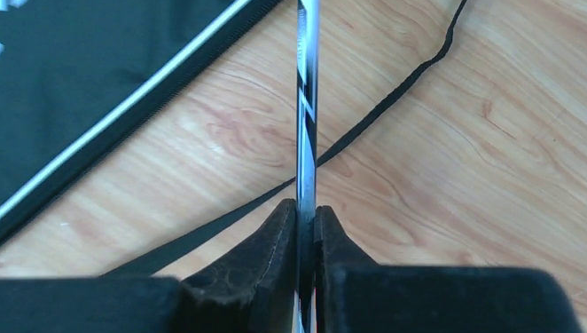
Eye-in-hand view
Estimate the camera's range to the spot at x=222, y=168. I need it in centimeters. Roughly 21.7 cm from the viewpoint.
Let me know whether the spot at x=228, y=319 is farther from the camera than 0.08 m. No.
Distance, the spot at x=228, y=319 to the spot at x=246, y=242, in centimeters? My estimate is 5.4 cm.
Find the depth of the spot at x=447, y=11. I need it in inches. 7.1 in or so.
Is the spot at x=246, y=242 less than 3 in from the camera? No.
